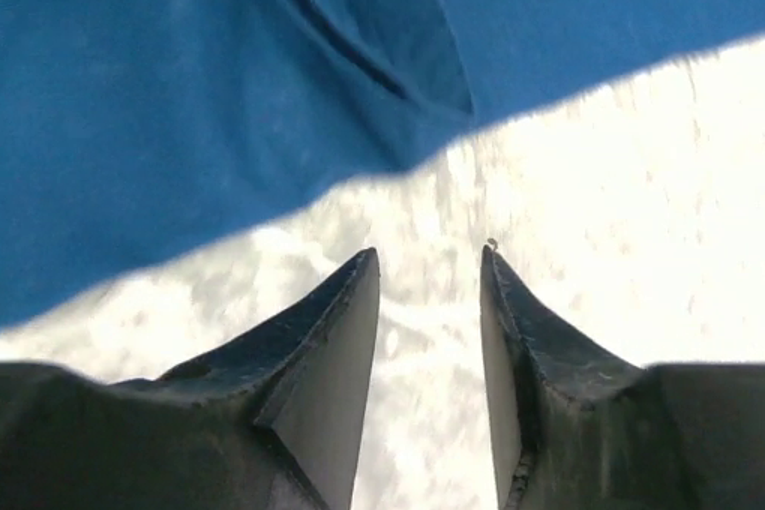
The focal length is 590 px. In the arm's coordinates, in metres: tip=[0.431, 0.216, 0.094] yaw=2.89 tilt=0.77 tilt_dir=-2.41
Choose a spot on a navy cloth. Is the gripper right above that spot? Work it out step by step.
Navy cloth: pixel (215, 29)
Going straight down, the gripper lands at: (332, 193)
Error right in the picture ≈ -0.037 m
Error up in the picture ≈ 0.058 m
Picture right, in the arm's axes = (cos(yaw), sin(yaw)) = (cos(2.89), sin(2.89)) = (-0.969, 0.249)
Picture up, in the arm's axes = (-sin(yaw), cos(yaw)) = (-0.249, -0.969)
Move = error right × picture right + error up × picture up = -0.037 × (-0.969, 0.249) + 0.058 × (-0.249, -0.969) = (0.021, -0.065) m
Goal = tip + move = (0.431, 0.216) + (0.021, -0.065) = (0.452, 0.151) m
Distance to move = √(0.021² + (-0.065)²) = 0.068 m
Lined up (within 0.02 m)? 0.068 ≥ 0.02, so no
